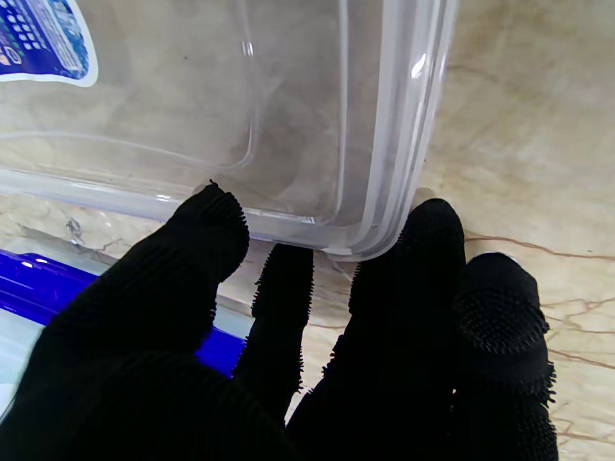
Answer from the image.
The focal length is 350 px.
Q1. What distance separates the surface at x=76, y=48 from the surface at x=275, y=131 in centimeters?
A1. 6.4 cm or so.

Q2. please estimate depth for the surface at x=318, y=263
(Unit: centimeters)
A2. 14.3 cm from the camera.

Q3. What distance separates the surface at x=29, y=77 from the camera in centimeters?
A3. Roughly 12.2 cm.

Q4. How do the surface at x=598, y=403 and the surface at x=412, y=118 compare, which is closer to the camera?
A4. the surface at x=412, y=118

